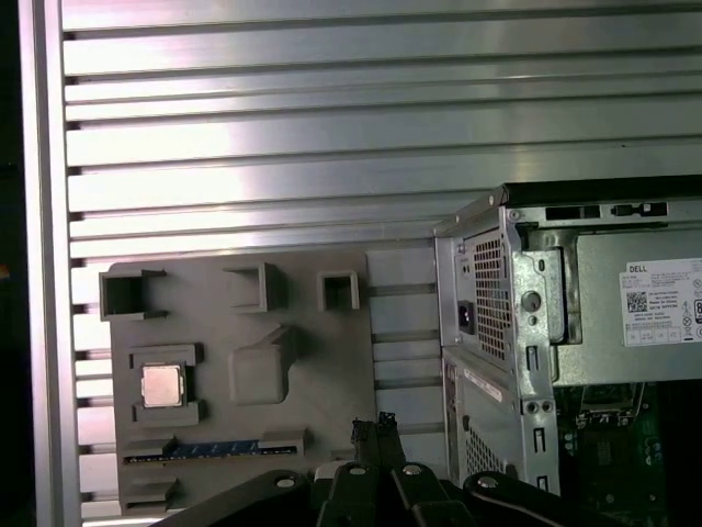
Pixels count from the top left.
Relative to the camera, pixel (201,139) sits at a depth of 37.8 cm.
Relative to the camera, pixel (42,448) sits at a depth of 36.5 cm.
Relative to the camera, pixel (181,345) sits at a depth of 35.7 cm.
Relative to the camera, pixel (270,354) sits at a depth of 22.8 cm.
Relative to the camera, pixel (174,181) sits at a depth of 37.6 cm.
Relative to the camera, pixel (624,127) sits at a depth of 38.5 cm.
